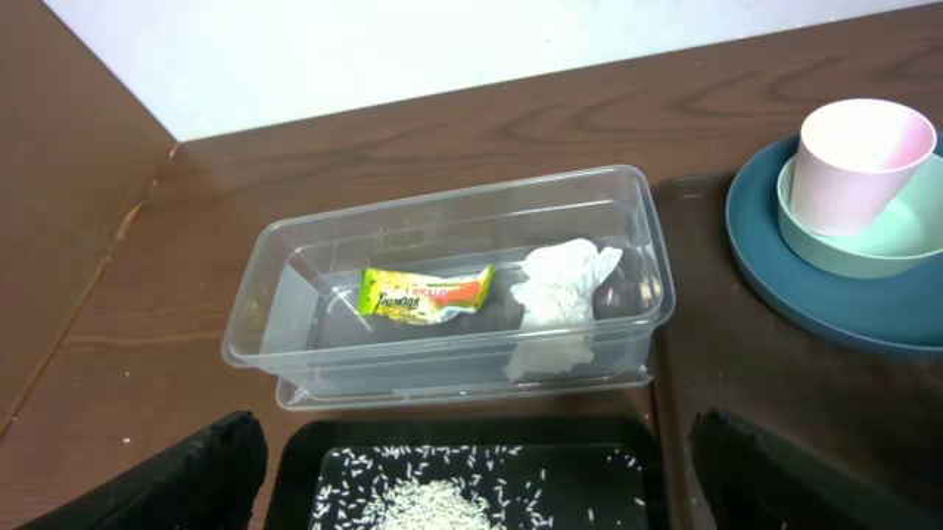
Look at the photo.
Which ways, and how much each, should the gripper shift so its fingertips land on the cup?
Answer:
Right 28.1 cm, then up 0.6 cm, then forward 27.2 cm.
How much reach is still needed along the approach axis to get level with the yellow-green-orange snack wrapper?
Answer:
Around 29.8 cm.
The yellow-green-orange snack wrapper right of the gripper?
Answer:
No.
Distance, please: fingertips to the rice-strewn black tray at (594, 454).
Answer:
Around 27.8 cm.
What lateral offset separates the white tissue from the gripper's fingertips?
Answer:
Right 7.7 cm.
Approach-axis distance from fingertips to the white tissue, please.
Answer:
Around 28.4 cm.
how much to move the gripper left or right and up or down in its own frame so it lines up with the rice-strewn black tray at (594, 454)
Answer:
Right 8.6 cm, then down 19.8 cm.
